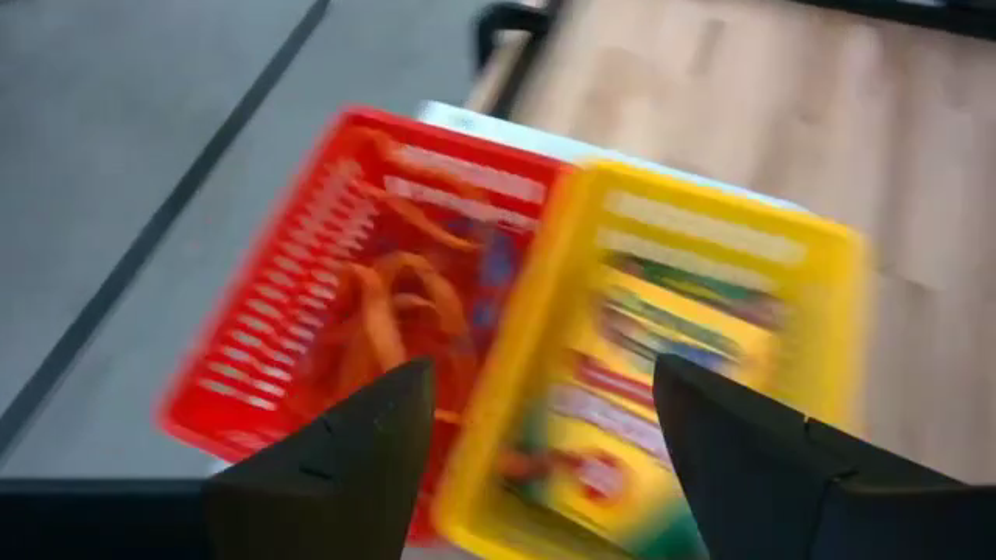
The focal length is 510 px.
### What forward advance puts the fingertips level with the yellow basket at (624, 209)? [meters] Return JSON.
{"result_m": 0.12}

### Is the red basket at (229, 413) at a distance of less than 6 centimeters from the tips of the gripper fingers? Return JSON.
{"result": false}

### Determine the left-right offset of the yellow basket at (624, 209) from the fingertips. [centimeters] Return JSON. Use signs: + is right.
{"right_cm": 4}

